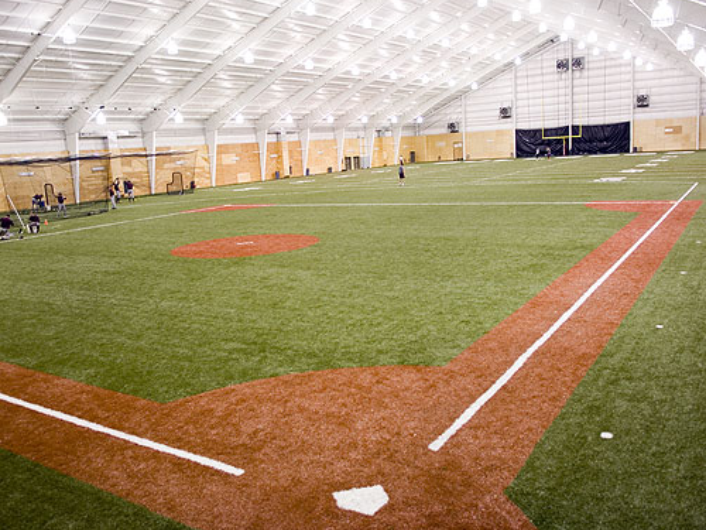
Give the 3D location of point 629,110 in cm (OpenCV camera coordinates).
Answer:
(2733, -1526, 5780)

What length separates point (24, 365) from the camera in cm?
722

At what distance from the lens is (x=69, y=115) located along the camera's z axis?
118 ft

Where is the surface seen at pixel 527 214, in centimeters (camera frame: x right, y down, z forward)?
(542, -158, 1803)

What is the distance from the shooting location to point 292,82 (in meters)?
43.8

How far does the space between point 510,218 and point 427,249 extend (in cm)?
517

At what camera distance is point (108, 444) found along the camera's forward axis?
5.11 m

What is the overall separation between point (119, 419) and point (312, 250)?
8.66 m

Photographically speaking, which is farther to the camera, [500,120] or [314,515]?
[500,120]

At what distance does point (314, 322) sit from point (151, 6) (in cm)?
2476

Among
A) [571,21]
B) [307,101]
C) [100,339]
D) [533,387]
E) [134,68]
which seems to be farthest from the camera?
[307,101]

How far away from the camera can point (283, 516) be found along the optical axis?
156 inches

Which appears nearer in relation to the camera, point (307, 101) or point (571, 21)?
point (571, 21)

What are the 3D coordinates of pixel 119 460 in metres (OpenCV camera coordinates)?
(-1.99, 1.66, 4.83)

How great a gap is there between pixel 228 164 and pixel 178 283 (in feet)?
126

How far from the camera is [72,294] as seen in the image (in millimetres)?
10826

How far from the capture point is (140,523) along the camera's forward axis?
3939 mm

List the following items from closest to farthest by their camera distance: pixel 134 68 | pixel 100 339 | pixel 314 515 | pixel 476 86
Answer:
1. pixel 314 515
2. pixel 100 339
3. pixel 134 68
4. pixel 476 86

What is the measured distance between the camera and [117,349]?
24.8 feet

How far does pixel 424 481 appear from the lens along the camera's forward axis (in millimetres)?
4304

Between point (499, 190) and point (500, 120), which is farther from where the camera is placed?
point (500, 120)

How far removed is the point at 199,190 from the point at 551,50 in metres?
39.3

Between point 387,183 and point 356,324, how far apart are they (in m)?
29.6
